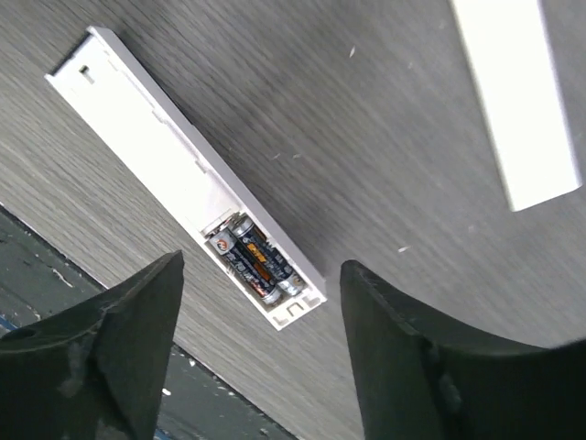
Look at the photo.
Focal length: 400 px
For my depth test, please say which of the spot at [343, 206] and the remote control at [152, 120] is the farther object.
The spot at [343, 206] lies farther out.
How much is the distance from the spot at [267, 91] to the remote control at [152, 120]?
Around 5.2 cm, point to point.
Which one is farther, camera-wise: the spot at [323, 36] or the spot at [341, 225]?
The spot at [341, 225] lies farther out.
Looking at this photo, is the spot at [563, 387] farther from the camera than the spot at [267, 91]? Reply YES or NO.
NO
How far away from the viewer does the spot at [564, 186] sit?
Approximately 18.3 cm.
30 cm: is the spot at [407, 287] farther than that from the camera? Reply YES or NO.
NO
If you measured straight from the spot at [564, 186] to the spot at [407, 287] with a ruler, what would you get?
Just about 8.3 cm.
